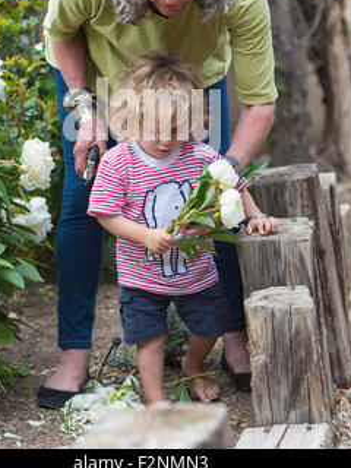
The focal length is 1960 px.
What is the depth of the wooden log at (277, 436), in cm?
468.0
